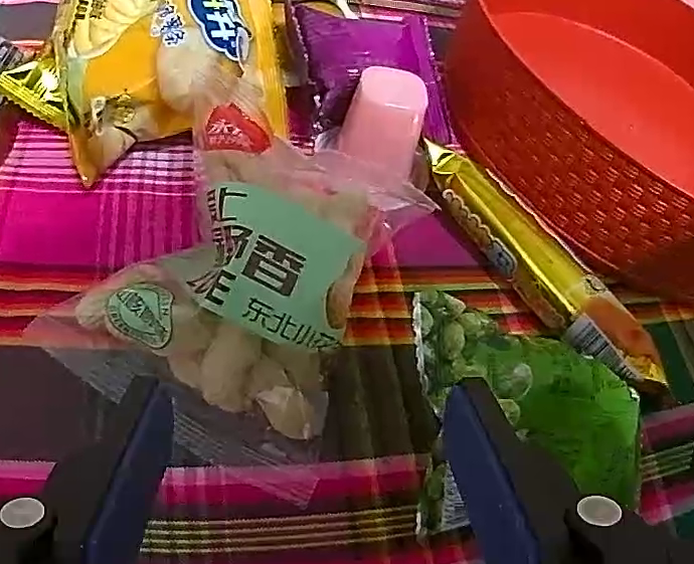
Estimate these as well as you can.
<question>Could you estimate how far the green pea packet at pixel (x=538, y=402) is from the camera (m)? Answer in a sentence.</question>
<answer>In this image, the depth of the green pea packet at pixel (x=538, y=402) is roughly 0.154 m.</answer>
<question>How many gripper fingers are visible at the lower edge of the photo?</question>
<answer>Two gripper fingers are visible.</answer>
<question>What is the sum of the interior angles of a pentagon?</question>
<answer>540 degrees</answer>
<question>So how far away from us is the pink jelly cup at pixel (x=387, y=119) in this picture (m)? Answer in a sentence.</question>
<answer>The picture puts the pink jelly cup at pixel (x=387, y=119) at a depth of 0.210 m.</answer>
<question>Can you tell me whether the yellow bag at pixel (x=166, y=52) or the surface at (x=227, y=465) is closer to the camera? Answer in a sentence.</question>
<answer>Between the surface at (x=227, y=465) and the yellow bag at pixel (x=166, y=52), the nearer to the camera turns out to be the surface at (x=227, y=465).</answer>
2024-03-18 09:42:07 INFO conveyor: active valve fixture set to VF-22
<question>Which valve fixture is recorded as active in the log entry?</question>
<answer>VF-22</answer>
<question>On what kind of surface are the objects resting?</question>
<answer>The objects are resting on a multicoloured striped cloth.</answer>
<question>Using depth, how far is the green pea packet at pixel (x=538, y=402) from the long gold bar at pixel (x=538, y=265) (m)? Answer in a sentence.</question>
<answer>distance from the green pea packet at pixel (x=538, y=402) to the long gold bar at pixel (x=538, y=265) is roughly 0.064 m</answer>
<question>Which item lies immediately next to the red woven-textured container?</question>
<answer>A long, shiny gold packet lies next to the red container.</answer>
